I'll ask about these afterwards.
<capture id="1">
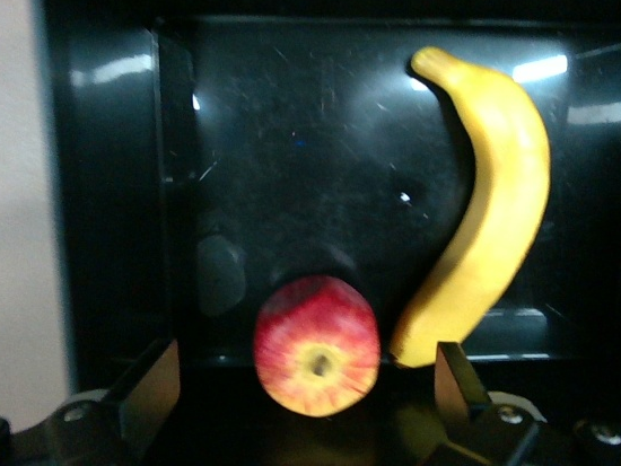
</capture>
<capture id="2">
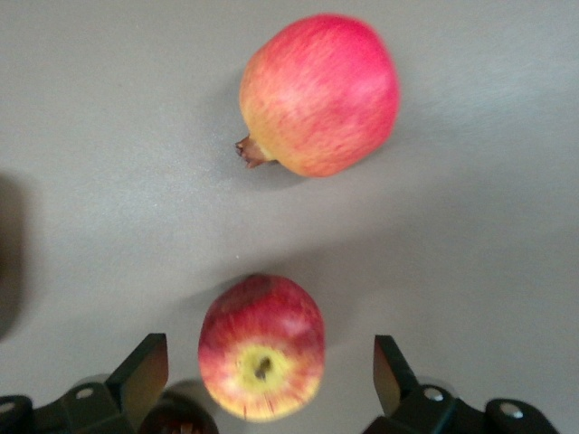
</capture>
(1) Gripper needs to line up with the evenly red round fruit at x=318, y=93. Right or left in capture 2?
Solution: right
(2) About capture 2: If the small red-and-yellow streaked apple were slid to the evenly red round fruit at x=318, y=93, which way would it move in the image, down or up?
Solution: up
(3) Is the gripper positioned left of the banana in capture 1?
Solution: Yes.
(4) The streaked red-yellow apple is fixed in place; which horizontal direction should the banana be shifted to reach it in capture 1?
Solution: left
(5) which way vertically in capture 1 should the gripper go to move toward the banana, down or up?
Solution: up
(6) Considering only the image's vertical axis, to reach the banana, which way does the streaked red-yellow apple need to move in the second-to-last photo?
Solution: up
